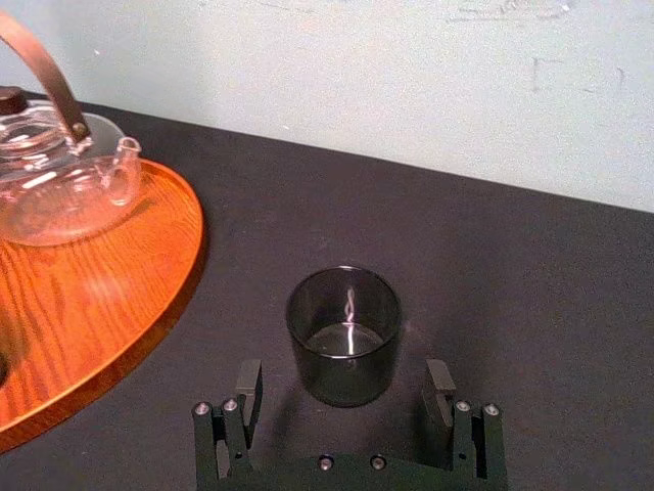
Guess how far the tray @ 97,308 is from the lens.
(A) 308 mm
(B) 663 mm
A

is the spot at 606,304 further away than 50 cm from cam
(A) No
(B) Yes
A

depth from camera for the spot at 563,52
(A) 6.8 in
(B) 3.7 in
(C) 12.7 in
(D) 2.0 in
C

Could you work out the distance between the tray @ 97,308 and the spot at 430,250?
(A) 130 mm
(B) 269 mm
B

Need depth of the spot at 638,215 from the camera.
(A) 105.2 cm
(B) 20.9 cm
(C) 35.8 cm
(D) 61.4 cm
C

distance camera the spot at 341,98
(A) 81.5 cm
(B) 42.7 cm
B

